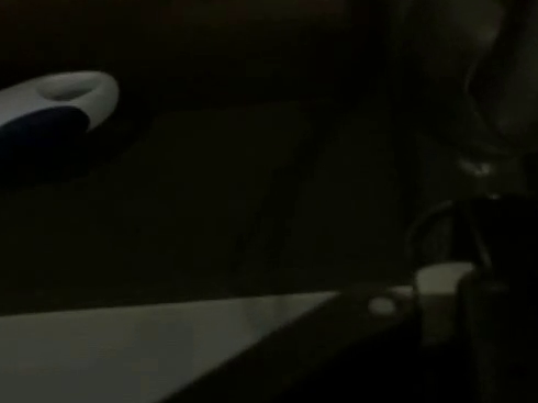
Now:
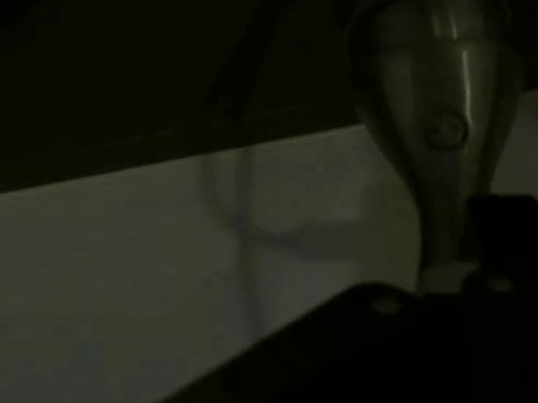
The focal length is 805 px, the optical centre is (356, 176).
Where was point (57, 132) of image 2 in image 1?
[136, 261]
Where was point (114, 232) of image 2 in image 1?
[175, 358]
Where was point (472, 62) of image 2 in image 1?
hidden
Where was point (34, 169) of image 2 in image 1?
[111, 292]
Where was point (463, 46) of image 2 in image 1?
hidden
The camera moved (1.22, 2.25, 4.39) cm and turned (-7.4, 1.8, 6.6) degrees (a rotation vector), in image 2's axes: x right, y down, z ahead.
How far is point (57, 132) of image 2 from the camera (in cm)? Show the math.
In image 1: (136, 261)
Lens distortion: small
With the camera's turn undone = (136, 261) rotated by (7.4, -1.8, -6.6) degrees = (116, 183)
Parallax in x = 116 - 57 = 59 px
Pixels from centre = 116 - 356 = -240 px
Depth = (focal length × move right - pixels from centre × move ahead) / parallax = (805 × 1.22 - (-240) × 4.39) / 59 = (982.1 - (-1053.6)) / 59 = 2035.7 / 59 = 34.5 cm
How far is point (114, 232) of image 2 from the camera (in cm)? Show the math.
In image 1: (175, 358)
Lens distortion: small
With the camera's turn undone = (175, 358) rotated by (7.4, -1.8, -6.6) degrees = (169, 273)
Parallax in x = 169 - 114 = 55 px
Pixels from centre = 169 - 356 = -187 px
Depth = (focal length × move right - pixels from centre × move ahead) / parallax = (805 × 1.22 - (-187) × 4.39) / 55 = (982.1 - (-820.93)) / 55 = 1803.03 / 55 = 32.8 cm
